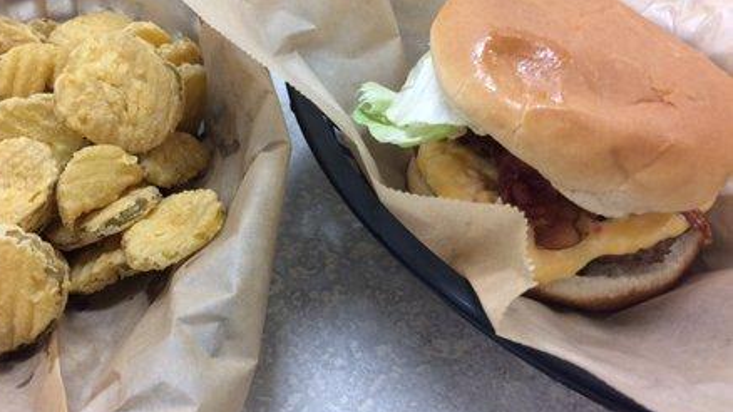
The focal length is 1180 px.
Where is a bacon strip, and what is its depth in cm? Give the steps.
Position in the image: (536, 200)
Edge pixels: (477, 138), (578, 242)
Span in the image = √((578 - 477)² + (242 - 138)²) = 145 px
Actual span ≈ 4.6 cm
Depth = focal length × actual span / span in the image = 1180 × 4.6 / 145 = 37.4 cm
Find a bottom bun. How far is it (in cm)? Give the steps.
Position in the image: (608, 272)
Edge pixels: (410, 191), (675, 282)
Span in the image = √((675 - 410)² + (282 - 191)²) = 280 px
Actual span ≈ 9.0 cm
Depth = focal length × actual span / span in the image = 1180 × 9.0 / 280 = 37.9 cm
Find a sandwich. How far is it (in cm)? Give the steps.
Position in the image: (568, 133)
Edge pixels: (430, 29), (708, 236)
Span in the image = √((708 - 430)² + (236 - 29)²) = 347 px
Actual span ≈ 10.8 cm
Depth = focal length × actual span / span in the image = 1180 × 10.8 / 347 = 36.7 cm
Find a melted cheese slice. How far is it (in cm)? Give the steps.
Position in the image: (548, 265)
Edge pixels: (417, 164), (678, 235)
Span in the image = √((678 - 417)² + (235 - 164)²) = 270 px
Actual span ≈ 8.6 cm
Depth = focal length × actual span / span in the image = 1180 × 8.6 / 270 = 37.6 cm
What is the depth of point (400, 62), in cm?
42.6
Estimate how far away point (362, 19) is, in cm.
41.7
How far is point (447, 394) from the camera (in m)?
0.372
